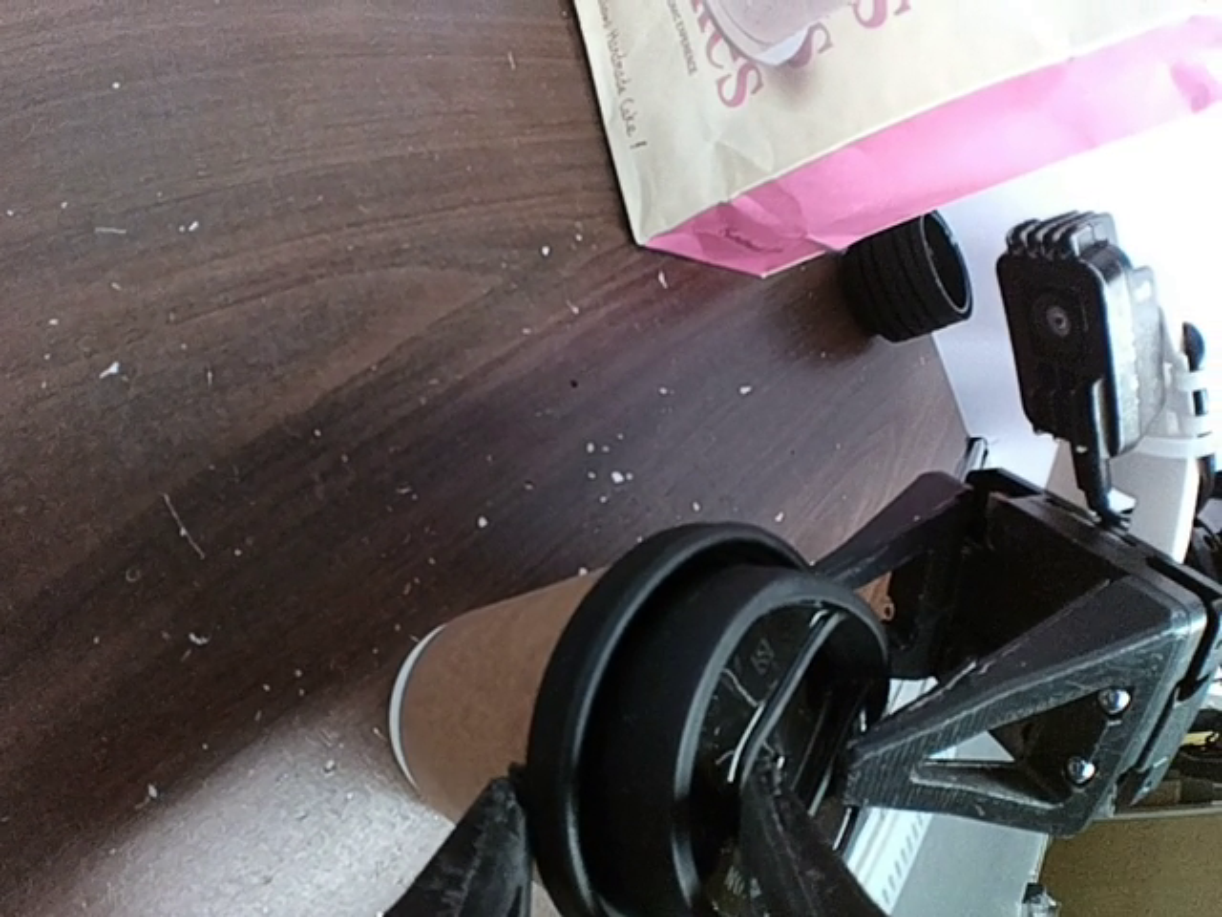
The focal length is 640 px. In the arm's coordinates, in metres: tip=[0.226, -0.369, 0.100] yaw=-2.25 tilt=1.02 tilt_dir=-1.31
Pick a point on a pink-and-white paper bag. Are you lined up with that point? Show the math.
Pink-and-white paper bag: pixel (757, 167)
Where the gripper would land if it went straight down: (635, 805)
Error right in the image ≈ 0.085 m
Error up in the image ≈ 0.208 m
Image right, in the arm's axes = (cos(yaw), sin(yaw)) = (cos(-2.25), sin(-2.25)) = (-0.628, -0.778)
Image up, in the arm's axes = (-sin(yaw), cos(yaw)) = (0.778, -0.628)
Move = error right · image right + error up · image up = 0.085 · (-0.628, -0.778) + 0.208 · (0.778, -0.628) = (0.108, -0.197) m
Goal = tip + move = (0.226, -0.369) + (0.108, -0.197) = (0.334, -0.566) m
Length of the move = √(0.108² + (-0.197)²) = 0.225 m
Lined up (within 0.02 m)? 0.225 ≥ 0.02, so no
